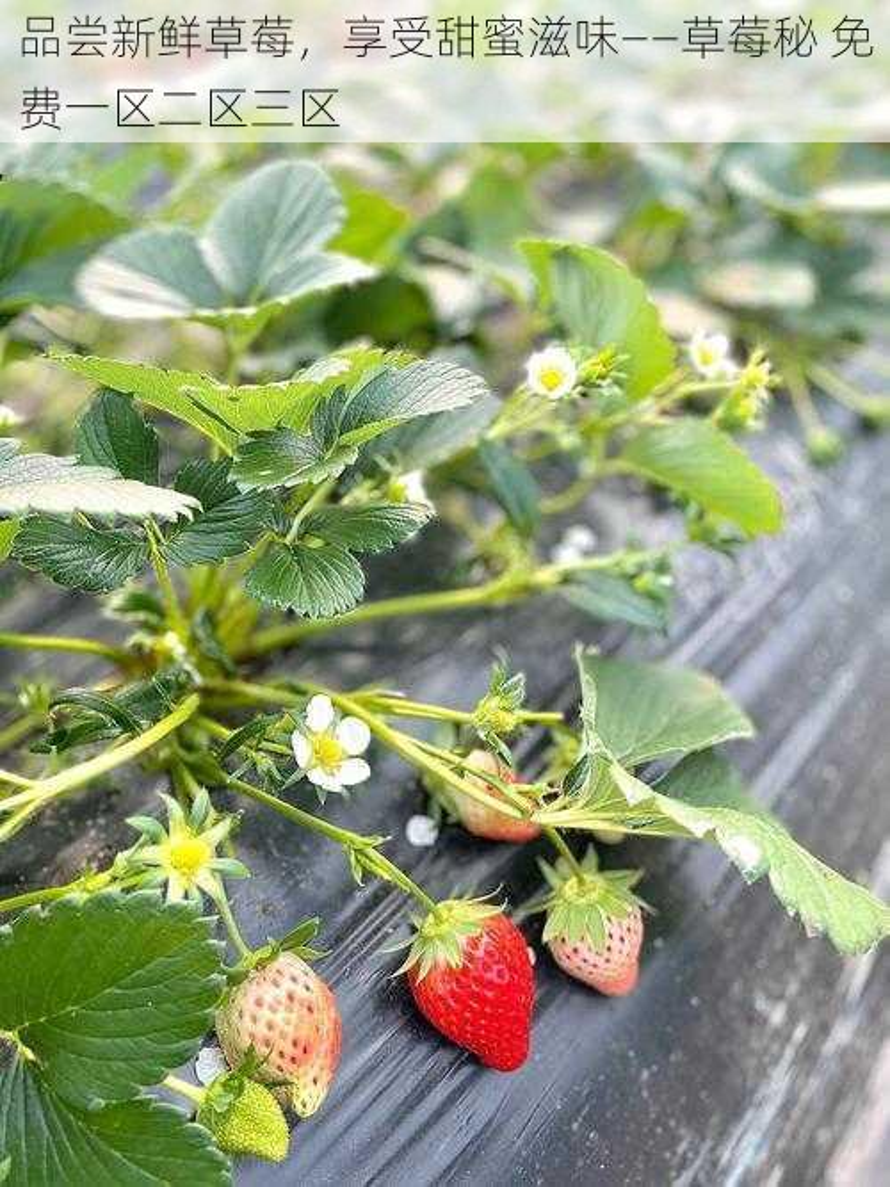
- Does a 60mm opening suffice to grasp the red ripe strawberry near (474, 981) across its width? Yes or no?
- yes
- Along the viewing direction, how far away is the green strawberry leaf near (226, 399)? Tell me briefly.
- 473mm.
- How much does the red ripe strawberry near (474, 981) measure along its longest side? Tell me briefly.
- I'd say 46mm.
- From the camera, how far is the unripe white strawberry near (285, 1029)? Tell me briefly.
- Depth: 469mm.
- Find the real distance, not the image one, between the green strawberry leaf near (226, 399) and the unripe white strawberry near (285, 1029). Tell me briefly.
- Estimated: 152mm.
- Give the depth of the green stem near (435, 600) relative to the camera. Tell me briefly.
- 605mm or so.
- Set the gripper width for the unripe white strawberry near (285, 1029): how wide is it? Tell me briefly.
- 29mm
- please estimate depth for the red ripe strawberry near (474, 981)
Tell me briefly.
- 491mm or so.
